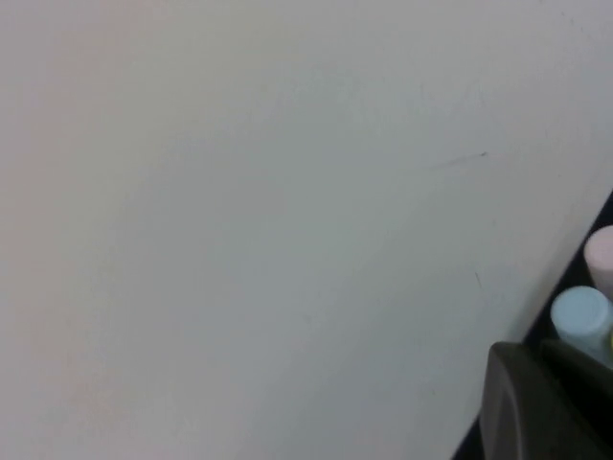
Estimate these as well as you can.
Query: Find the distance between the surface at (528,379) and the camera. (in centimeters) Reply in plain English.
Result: Somewhere near 10 centimetres.
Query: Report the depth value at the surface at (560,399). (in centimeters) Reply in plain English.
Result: 9 centimetres.
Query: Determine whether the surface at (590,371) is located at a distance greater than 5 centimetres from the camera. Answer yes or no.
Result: yes
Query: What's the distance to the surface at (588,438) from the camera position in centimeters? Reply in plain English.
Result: It's about 8 centimetres away.
